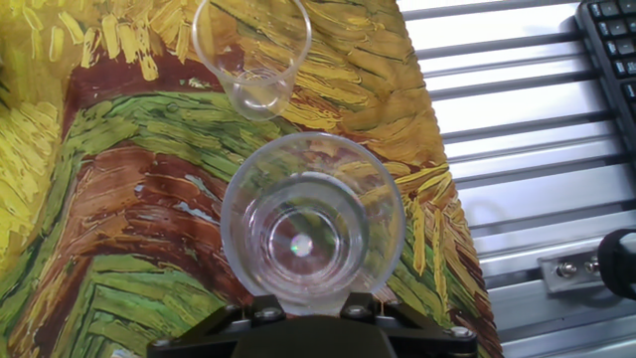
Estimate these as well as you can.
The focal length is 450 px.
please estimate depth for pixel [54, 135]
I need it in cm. 35
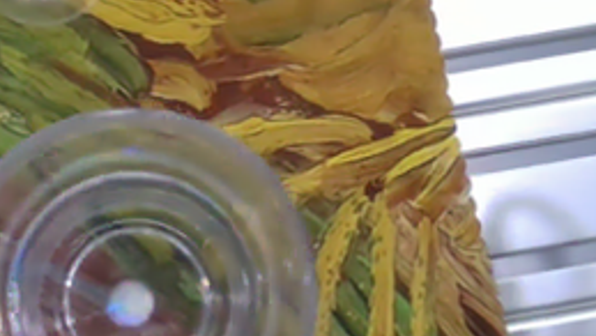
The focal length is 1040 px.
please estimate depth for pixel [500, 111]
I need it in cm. 40
